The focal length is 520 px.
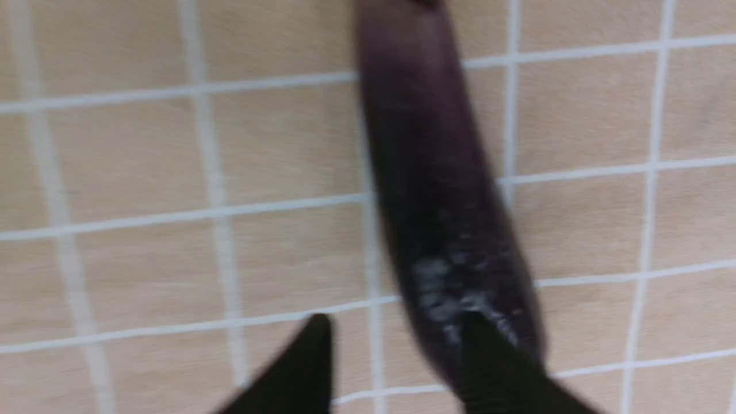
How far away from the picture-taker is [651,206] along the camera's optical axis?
0.630ft

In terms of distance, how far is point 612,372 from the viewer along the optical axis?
21.2 centimetres

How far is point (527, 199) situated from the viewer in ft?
0.618

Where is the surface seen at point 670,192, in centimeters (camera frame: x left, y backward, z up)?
(-10.6, -19.1, 0.9)

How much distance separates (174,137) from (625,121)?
0.154 metres

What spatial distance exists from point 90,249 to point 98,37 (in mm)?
71

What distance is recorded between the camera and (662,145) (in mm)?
186

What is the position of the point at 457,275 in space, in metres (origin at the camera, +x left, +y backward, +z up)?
(-0.022, -0.149, -0.017)

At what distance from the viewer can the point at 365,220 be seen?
7.34 inches

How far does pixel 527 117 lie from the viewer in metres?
0.180

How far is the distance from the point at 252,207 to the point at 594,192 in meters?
0.122

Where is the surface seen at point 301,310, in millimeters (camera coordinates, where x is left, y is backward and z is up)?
(29, -194, -35)

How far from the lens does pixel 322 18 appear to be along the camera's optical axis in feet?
0.549

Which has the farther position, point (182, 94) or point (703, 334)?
point (703, 334)

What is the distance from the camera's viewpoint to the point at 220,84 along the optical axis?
17.1cm

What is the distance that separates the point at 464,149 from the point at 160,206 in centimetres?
10.6

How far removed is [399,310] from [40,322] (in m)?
0.129

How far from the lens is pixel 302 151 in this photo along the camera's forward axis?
0.584 ft

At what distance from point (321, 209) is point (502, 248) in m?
0.066

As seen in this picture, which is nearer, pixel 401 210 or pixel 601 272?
pixel 401 210

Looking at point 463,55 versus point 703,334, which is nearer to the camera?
point 463,55
